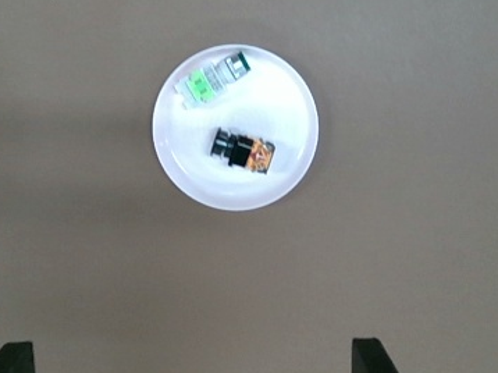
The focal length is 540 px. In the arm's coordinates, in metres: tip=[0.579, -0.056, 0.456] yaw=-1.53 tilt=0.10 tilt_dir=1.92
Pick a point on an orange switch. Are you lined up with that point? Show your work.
Orange switch: at (242, 152)
Where the gripper would land: (251, 150)
Offset right in the picture ≈ -0.010 m
Offset up in the picture ≈ -0.002 m
Picture right, in the arm's axes = (cos(yaw), sin(yaw)) = (cos(-1.53), sin(-1.53)) = (0.041, -0.999)
Picture up, in the arm's axes = (-sin(yaw), cos(yaw)) = (0.999, 0.041)
Move = offset right * picture right + offset up * picture up = -0.010 * (0.041, -0.999) + (-0.002) * (0.999, 0.041) = (-0.002, 0.010) m
New position = tip + move = (0.579, -0.056) + (-0.002, 0.010) = (0.577, -0.046) m
Distance to move = sqrt((-0.002)^2 + 0.010^2) = 0.010 m
Lined up (within 0.02 m)? 0.010 < 0.02, so yes
